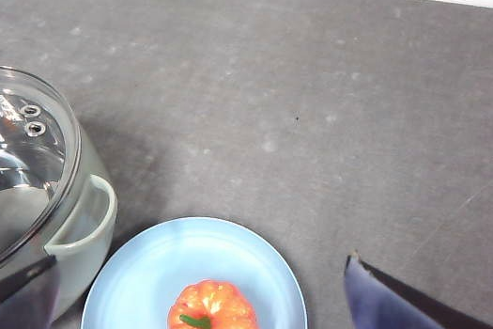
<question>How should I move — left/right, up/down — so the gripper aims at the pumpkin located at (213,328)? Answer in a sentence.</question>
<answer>Depth aside, aligning with the pumpkin located at (213,328) needs a move of 0.9 cm right and 15.7 cm down.</answer>
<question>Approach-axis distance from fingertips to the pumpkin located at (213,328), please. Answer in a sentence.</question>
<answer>The pumpkin located at (213,328) lies ahead of the gripper tips, along the gripper axis, by 15.8 cm.</answer>
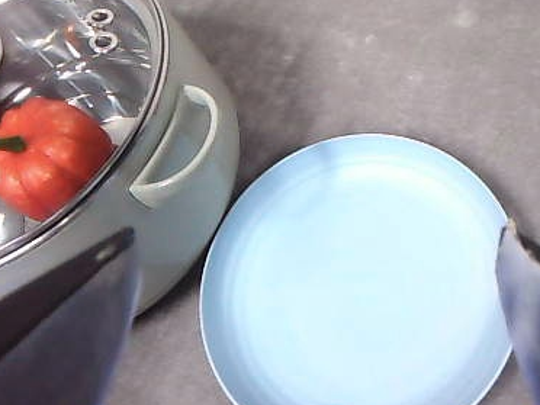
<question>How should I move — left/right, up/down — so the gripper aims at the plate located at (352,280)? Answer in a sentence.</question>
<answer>Depth aside, aligning with the plate located at (352,280) needs a move of 2.2 cm right and 17.7 cm down.</answer>
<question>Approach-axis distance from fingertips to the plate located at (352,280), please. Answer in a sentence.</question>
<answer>The plate located at (352,280) lies ahead of the gripper tips, along the gripper axis, by 23.8 cm.</answer>
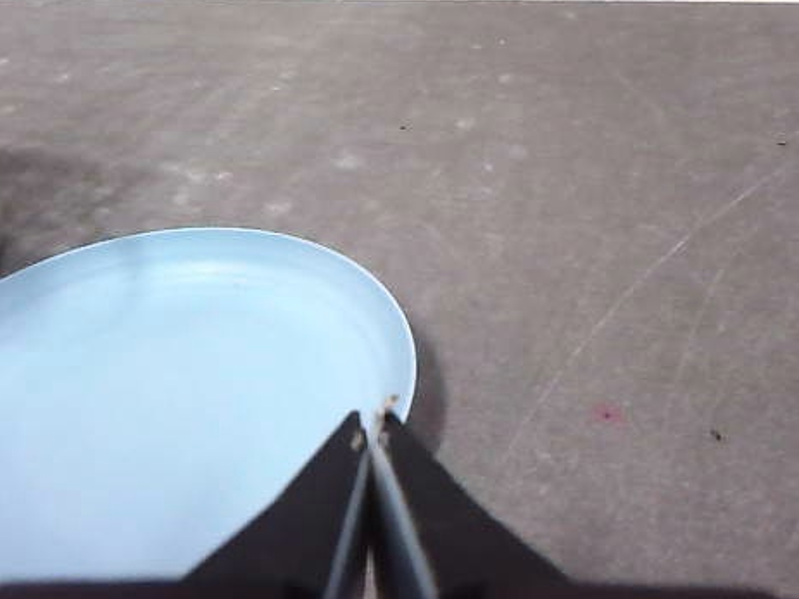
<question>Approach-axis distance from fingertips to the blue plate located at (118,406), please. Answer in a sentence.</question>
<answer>The blue plate located at (118,406) lies ahead of the gripper tips, along the gripper axis, by 15.0 cm.</answer>
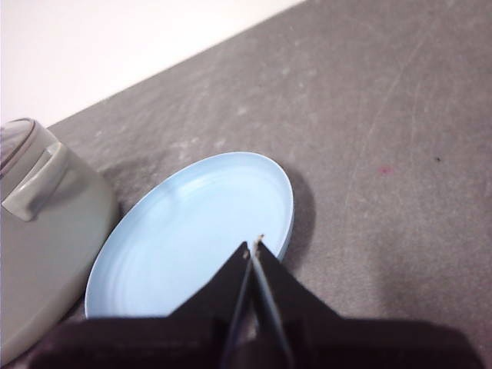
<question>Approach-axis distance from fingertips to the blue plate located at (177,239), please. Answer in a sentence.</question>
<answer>The blue plate located at (177,239) lies ahead of the gripper tips, along the gripper axis, by 17.5 cm.</answer>
